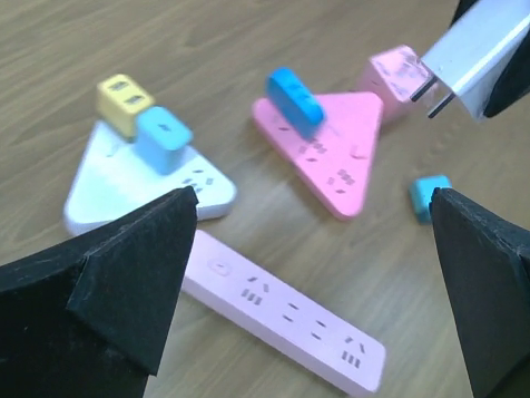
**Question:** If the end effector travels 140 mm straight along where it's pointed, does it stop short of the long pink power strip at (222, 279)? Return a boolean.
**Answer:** False

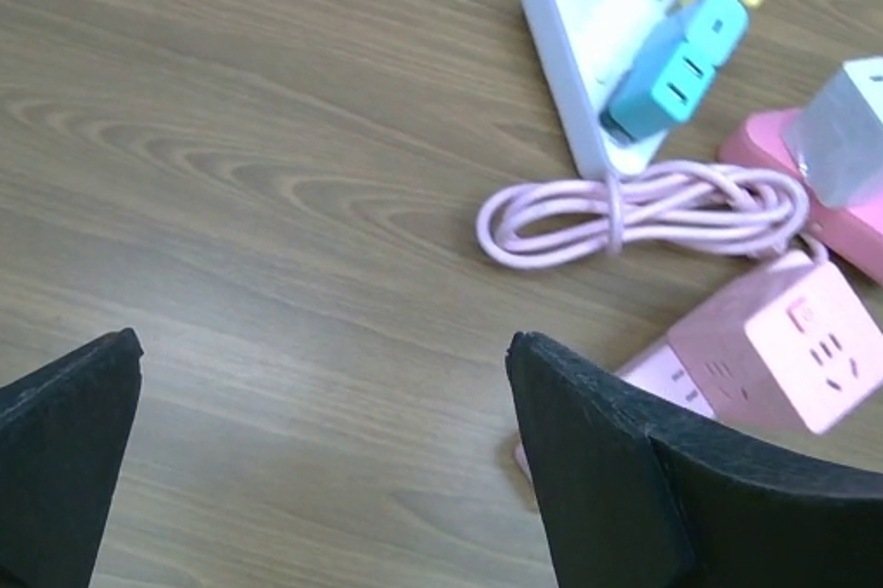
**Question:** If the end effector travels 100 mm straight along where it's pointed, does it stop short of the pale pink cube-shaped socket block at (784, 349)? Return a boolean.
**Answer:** False

